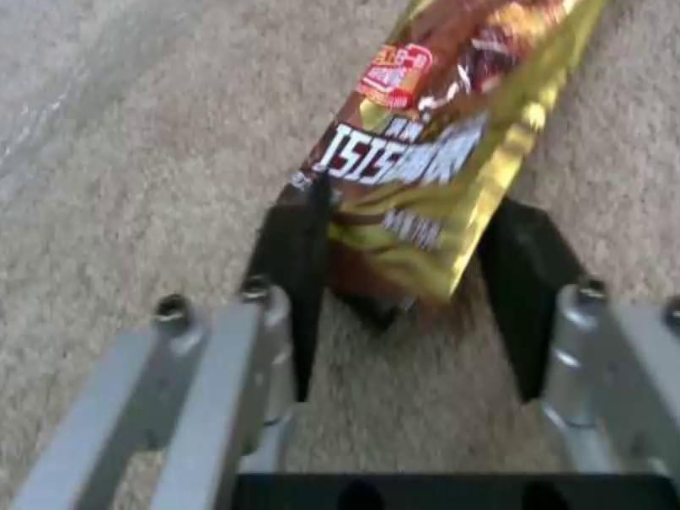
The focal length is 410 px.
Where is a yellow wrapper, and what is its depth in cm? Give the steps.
Location: (457, 131)
Opposite edges: (392, 35), (547, 121)
Span in the image = √((547 - 392)² + (121 - 35)²) = 177 px
Actual span ≈ 5.1 cm
Distance = focal length × actual span / span in the image = 410 × 5.1 / 177 = 11.8 cm
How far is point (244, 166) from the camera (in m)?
0.151
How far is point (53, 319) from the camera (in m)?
0.139
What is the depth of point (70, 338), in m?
0.135
